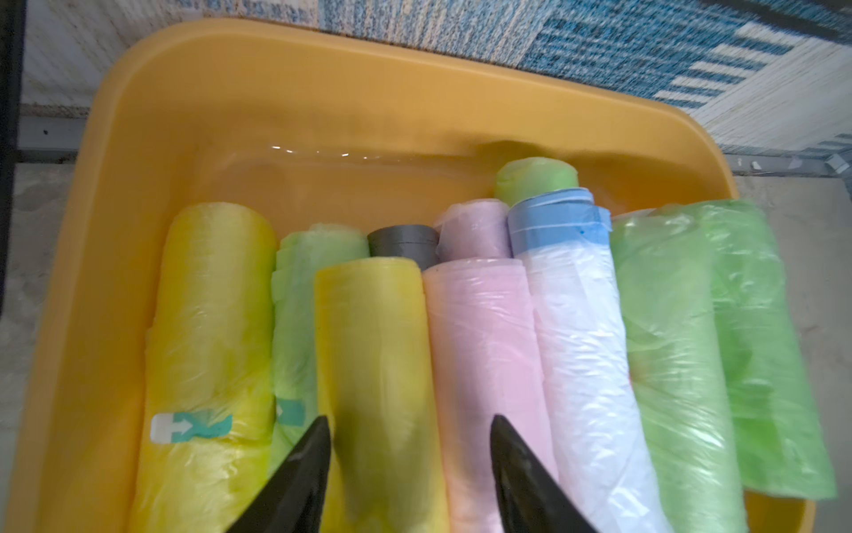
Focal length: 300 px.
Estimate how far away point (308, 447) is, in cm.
7.8
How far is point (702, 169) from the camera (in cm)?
19.9
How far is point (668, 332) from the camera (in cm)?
13.5
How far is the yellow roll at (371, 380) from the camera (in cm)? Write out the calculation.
Physical size ≈ 3.9 cm
Endpoints: (318, 382), (432, 379)
Size in the image = √((432 - 318)² + (382 - 379)²) = 114 px
Distance = focal length · physical size / size in the image = 300 · 3.9 / 114 = 10.3 cm
